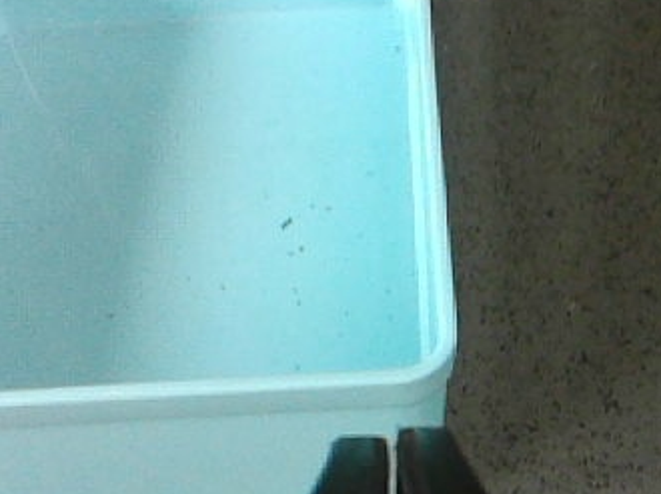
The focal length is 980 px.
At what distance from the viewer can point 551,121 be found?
0.444 metres

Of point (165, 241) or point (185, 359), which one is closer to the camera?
point (185, 359)

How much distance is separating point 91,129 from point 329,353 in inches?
7.16

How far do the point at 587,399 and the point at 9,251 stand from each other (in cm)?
24.7

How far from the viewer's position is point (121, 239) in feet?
1.395

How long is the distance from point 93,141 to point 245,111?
7.2 cm

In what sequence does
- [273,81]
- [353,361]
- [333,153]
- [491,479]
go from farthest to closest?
[273,81] > [333,153] > [353,361] > [491,479]

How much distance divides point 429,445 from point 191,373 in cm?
27.7

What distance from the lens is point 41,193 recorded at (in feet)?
1.481

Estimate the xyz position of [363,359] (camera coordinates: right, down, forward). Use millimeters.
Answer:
(12, 42, 367)

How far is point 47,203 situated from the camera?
0.446 m

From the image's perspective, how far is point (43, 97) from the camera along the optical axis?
49.9cm

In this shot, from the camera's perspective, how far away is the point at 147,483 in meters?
0.288

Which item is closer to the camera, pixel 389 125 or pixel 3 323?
pixel 3 323

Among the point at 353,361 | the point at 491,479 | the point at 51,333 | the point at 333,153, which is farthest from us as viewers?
the point at 333,153

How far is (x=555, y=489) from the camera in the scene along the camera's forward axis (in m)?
0.324

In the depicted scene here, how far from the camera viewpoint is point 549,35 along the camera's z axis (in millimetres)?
485

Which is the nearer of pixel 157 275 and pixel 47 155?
pixel 157 275

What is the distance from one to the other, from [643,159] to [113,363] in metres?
0.237

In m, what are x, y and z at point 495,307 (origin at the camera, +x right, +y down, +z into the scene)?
(0.064, 0.023, 0.377)

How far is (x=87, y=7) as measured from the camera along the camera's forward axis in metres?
0.530

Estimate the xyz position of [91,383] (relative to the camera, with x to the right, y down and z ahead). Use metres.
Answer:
(-0.089, 0.051, 0.377)

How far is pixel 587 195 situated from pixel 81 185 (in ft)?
0.734
